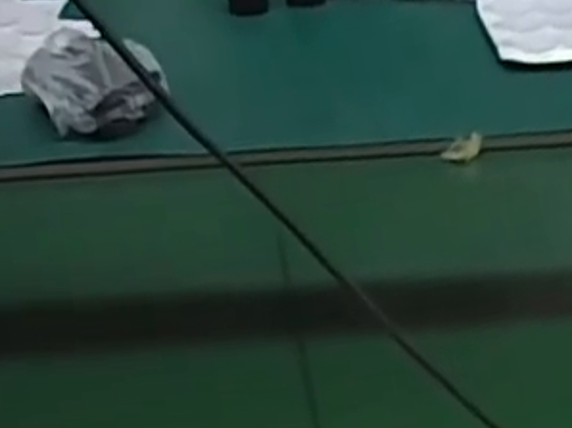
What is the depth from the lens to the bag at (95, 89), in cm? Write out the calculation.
Edges: (21, 82), (166, 82)
Actual size across the line of sight ≈ 12.3 cm
Size in pixels = 166 - 21 = 145 px
Focal length ≈ 1070 px
Depth = focal length · actual size / size in pixels = 1070 · 12.3 / 145 = 90.8 cm
